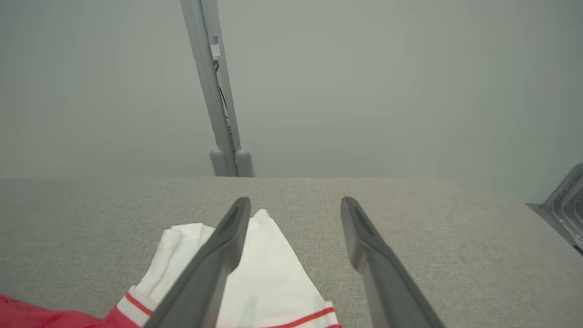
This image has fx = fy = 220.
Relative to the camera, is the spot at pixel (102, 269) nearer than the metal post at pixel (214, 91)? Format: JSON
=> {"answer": true}
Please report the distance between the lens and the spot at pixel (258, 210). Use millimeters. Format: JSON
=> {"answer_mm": 260}
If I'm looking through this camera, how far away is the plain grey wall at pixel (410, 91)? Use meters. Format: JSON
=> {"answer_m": 0.495}
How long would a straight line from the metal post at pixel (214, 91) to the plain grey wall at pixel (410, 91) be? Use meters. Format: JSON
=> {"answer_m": 0.445}
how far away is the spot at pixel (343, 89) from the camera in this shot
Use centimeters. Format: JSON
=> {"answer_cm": 50.3}
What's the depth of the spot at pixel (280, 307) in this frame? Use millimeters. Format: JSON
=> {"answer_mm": 164}
